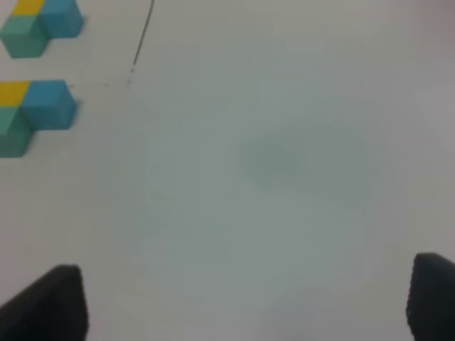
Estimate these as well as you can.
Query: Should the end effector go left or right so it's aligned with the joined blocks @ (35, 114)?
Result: Left.
